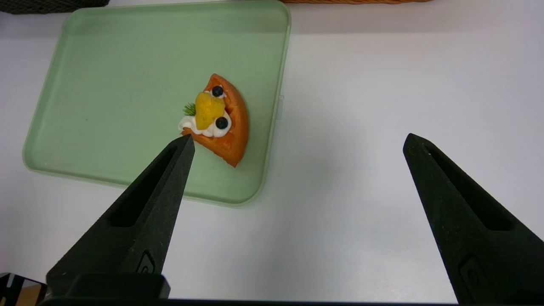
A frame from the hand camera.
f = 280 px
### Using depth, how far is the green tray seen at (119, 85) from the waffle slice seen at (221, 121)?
roughly 21.3 cm

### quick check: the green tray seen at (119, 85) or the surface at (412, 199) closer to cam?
The nearer one is the surface at (412, 199).

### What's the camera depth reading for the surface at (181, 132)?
33.2 cm from the camera.

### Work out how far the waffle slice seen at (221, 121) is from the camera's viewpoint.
29.4 cm.

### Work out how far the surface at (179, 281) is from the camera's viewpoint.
Close to 31.8 cm.

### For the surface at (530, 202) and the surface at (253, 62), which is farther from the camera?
The surface at (253, 62), I'd say.

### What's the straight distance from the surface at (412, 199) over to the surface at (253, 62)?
approx 24.8 cm

